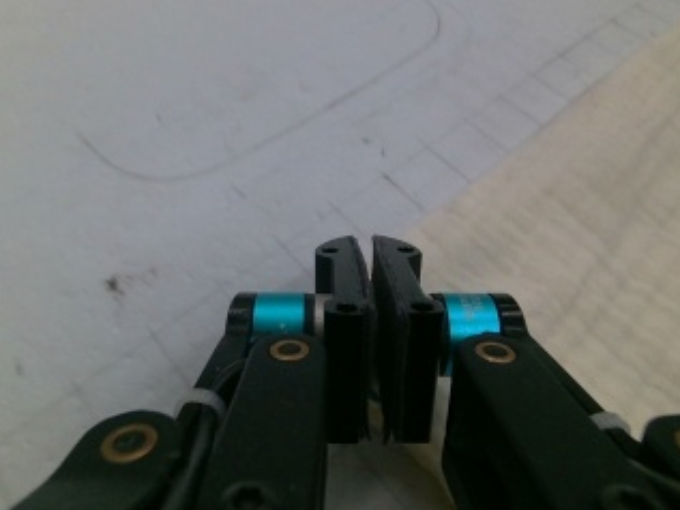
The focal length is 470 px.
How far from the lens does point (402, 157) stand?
0.15 meters

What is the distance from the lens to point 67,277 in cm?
11.6

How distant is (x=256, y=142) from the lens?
146 millimetres

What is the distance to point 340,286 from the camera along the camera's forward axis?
8.7 centimetres

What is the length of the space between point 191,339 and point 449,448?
0.07 m

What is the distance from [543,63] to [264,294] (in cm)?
15.5

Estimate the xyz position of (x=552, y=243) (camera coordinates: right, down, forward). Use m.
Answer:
(0.061, -0.003, 0.138)

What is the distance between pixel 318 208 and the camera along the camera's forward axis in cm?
13.5

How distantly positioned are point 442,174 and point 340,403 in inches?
3.52

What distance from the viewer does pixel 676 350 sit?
0.409ft

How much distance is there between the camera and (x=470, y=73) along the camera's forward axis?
0.17 metres

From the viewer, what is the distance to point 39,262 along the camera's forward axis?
0.12m

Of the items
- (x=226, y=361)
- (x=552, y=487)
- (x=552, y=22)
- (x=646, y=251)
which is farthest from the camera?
(x=552, y=22)

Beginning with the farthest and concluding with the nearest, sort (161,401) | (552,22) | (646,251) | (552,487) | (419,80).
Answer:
1. (552,22)
2. (419,80)
3. (646,251)
4. (161,401)
5. (552,487)

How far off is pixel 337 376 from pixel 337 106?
10.5 centimetres

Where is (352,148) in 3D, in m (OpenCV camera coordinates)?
(0.004, -0.034, 0.148)

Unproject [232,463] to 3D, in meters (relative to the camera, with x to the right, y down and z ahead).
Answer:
(-0.012, 0.023, 0.050)

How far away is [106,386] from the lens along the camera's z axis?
103 millimetres

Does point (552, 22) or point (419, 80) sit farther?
point (552, 22)

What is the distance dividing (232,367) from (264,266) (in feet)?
0.17

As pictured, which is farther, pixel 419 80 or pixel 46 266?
pixel 419 80

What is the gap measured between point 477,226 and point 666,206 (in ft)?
0.21

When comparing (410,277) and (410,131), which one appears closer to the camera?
(410,277)
